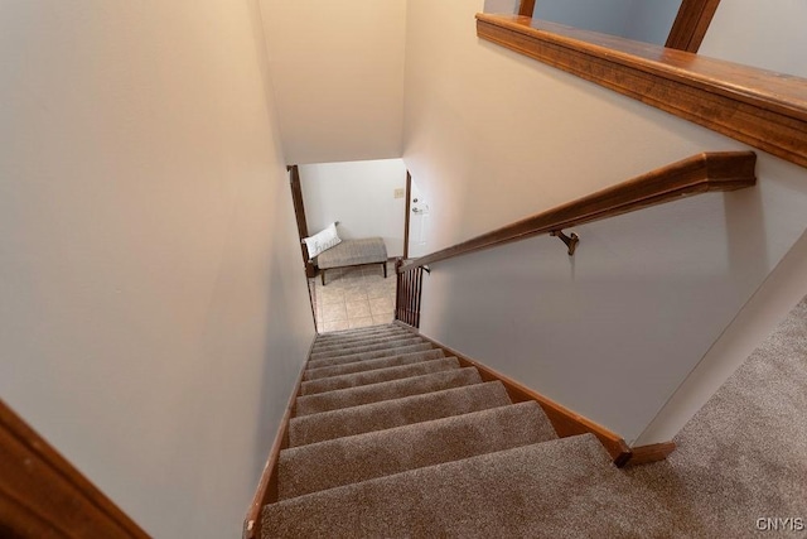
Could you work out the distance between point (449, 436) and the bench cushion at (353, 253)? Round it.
Roughly 3.3m.
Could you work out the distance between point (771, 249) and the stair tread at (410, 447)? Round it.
Roughly 1.2m.
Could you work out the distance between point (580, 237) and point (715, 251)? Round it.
Roughly 0.4m.
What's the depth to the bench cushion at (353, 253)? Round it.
It's roughly 4.6m from the lens.
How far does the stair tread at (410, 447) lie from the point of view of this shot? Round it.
Depth: 1.5m.
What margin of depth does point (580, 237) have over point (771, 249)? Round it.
Something like 0.4m.
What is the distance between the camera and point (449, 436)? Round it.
Around 1.5m.
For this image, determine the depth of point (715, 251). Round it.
The depth is 1.1m.
